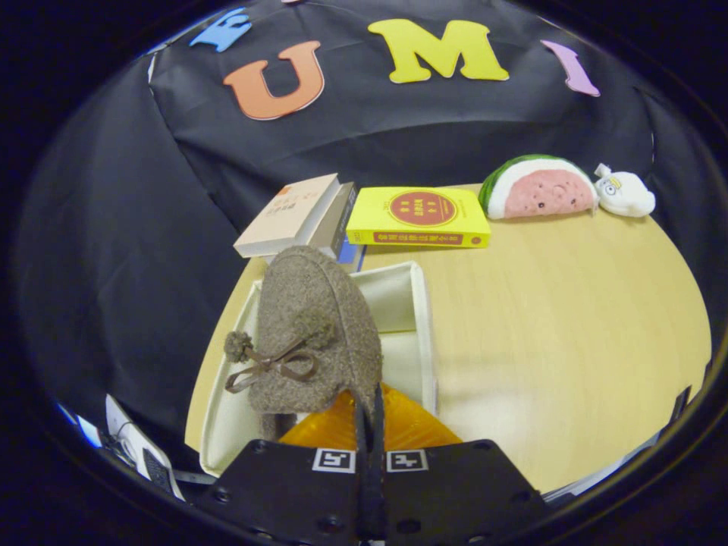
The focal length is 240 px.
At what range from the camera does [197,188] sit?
2.268ft

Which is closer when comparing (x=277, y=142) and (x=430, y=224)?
(x=430, y=224)

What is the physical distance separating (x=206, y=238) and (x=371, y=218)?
679 millimetres

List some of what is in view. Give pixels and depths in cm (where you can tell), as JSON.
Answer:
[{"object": "yellow book", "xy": [422, 218], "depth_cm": 42.8}, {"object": "wooden table", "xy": [554, 325], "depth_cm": 26.2}, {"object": "open white storage box", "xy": [418, 303], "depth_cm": 19.0}, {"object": "grey-brown felt shoe", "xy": [315, 331]}, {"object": "small white plush", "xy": [624, 193]}, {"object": "watermelon-slice plush", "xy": [539, 188], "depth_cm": 36.4}]

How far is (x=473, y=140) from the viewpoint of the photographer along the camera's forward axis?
56.6 cm

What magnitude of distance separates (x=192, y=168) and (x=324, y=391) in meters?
0.974

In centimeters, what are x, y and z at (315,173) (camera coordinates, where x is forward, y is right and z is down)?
(71.2, -16.0, -36.5)

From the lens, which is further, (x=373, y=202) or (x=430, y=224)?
(x=373, y=202)

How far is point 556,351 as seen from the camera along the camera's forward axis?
0.770 ft

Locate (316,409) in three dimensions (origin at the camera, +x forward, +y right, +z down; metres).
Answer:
(0.103, -0.025, 0.078)

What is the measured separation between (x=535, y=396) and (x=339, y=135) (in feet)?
2.673

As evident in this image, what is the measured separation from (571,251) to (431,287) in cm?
30.6

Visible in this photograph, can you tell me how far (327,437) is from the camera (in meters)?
0.078

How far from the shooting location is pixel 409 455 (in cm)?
5.9

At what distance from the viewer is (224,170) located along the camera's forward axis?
0.697 meters

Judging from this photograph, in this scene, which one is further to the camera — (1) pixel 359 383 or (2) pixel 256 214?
(2) pixel 256 214

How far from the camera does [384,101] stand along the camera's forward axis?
0.521 m

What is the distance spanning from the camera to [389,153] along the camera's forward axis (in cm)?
64.5
